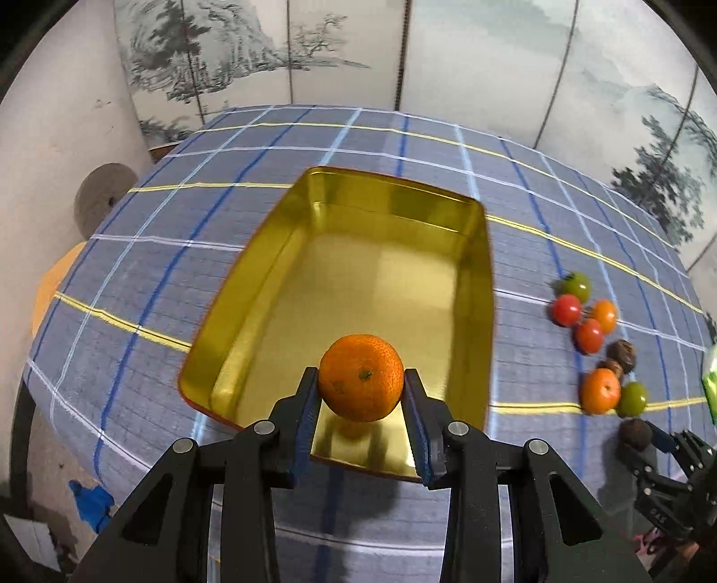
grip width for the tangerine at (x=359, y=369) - 3.5 cm
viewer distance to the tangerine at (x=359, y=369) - 10.5 cm
